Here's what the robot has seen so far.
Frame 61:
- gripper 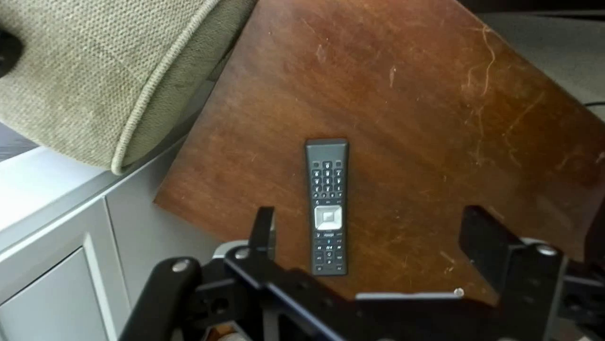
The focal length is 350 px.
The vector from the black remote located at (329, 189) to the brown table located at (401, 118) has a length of 4.8 inches.
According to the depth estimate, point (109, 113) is 11.6 inches from the camera.
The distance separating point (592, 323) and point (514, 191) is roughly 15.1 inches.
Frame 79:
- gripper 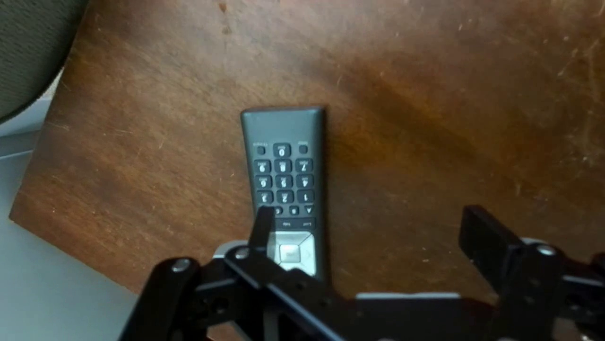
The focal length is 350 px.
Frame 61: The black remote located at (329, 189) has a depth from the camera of 17.0 inches.
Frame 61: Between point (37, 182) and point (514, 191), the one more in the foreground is point (37, 182).
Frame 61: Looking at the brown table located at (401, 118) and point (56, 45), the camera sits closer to point (56, 45).
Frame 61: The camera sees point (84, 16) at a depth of 10.4 inches.
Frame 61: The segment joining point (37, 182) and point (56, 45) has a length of 6.4 inches.
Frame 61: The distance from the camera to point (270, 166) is 17.0 inches.
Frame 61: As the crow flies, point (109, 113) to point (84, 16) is 2.9 inches.
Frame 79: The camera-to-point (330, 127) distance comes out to 8.9 inches.
